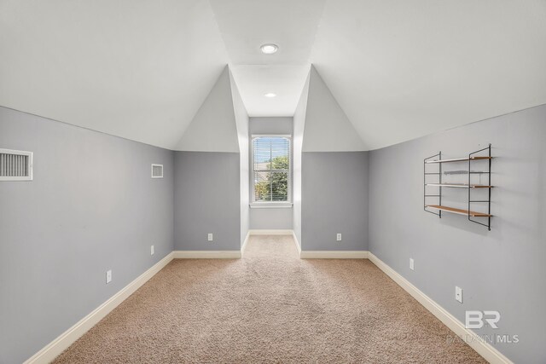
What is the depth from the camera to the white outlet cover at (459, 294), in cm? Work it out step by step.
Edge pixels: (458, 286), (458, 302)
Real span across the view ~ 12.8 cm
Apparent span = 302 - 286 = 16 px
Focal length ~ 260 px
Distance = focal length * real span / apparent span = 260 * 12.8 / 16 = 208.0 cm
